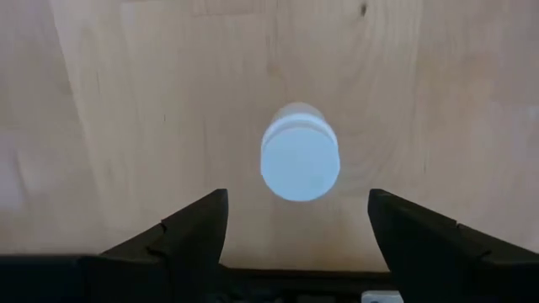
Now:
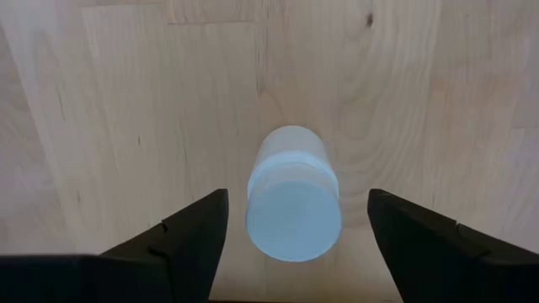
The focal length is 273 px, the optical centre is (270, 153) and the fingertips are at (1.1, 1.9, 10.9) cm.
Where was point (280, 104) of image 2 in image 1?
[288, 84]
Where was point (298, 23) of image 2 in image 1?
[302, 14]
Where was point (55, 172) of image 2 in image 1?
[91, 149]
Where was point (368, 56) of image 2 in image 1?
[363, 42]
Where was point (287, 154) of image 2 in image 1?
[295, 115]
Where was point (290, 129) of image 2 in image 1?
[297, 104]
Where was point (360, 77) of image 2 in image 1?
[356, 60]
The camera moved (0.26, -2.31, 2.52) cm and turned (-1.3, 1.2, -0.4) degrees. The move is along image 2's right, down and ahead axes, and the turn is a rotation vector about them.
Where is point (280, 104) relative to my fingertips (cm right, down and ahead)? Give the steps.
Same point in image 1: (288, 84)
Lens distortion: small
With the camera's turn undone = (288, 84) rotated by (1.3, -1.2, 0.4) degrees = (283, 78)
Parallax in y = 78 − 104 = -26 px
Pixels from centre = 78 − 153 = -75 px
Depth = (focal length × move down − pixels from centre × move ahead) ÷ parallax = (273 × (-2.31) − (-75) × 2.52) ÷ (-26) = (-630.63 − (-189)) ÷ (-26) = -441.63 ÷ (-26) = 17.0 cm
Right of the camera = (x − centre x) × depth ÷ focal length = (280 − 270) × 17.0 ÷ 273 = 0.6 cm
Down from the camera = (y − centre y) × depth ÷ focal length = (104 − 153) × 17.0 ÷ 273 = -3.1 cm
Offset = (right, down, depth) − fingertips = (0.6, -3.1, 17.0) − (1.1, 1.9, 10.9) = (-0.5, -5.0, 6.1) cm
Would closing now pinch that exact spot? no
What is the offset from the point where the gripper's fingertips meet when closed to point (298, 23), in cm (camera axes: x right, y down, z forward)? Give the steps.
Same point in image 1: (302, 14)
Lens distortion: small, but there's too little parallax to triangulate reliably
Depth by eye ≈ 14.9 cm
Right of the camera = (x − centre x) × depth ÷ focal length = (298 − 270) × 14.9 ÷ 273 = 1.5 cm
Down from the camera = (y − centre y) × depth ÷ focal length = (23 − 153) × 14.9 ÷ 273 = -7.1 cm
Offset = (right, down, depth) − fingertips = (1.5, -7.1, 14.9) − (1.1, 1.9, 10.9) = (0.4, -9.0, 4.0) cm
Would closing now pinch that exact spot? no
